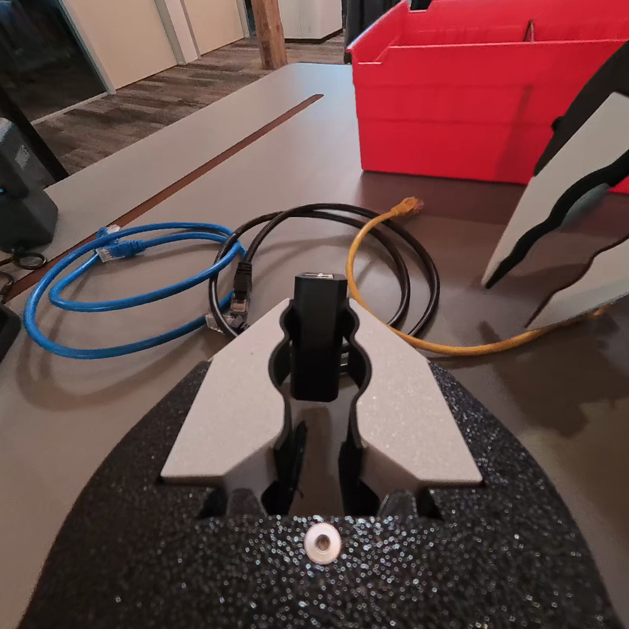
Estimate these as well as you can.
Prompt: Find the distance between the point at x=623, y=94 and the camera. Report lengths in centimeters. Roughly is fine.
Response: About 14 centimeters from the camera.

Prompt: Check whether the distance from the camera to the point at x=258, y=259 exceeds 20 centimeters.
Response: yes

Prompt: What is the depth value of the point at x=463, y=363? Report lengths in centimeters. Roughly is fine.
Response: 18 centimeters.

